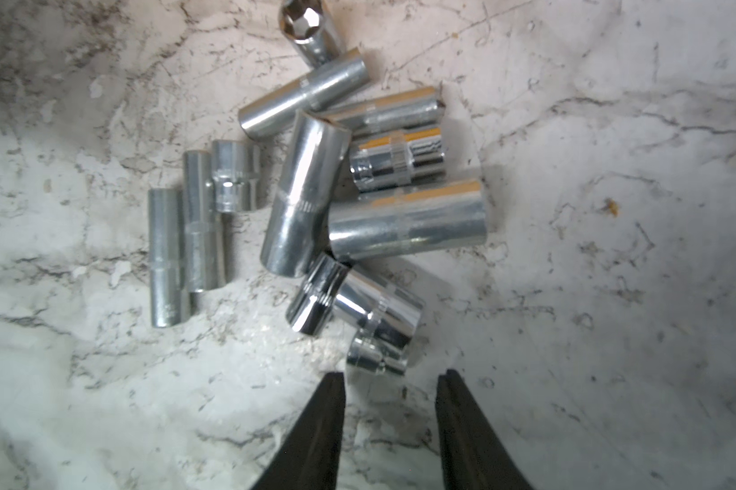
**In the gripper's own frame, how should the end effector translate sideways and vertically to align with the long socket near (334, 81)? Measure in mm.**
Move 21 mm to the left and 82 mm up.

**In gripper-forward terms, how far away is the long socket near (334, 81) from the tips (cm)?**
Roughly 5.2 cm.

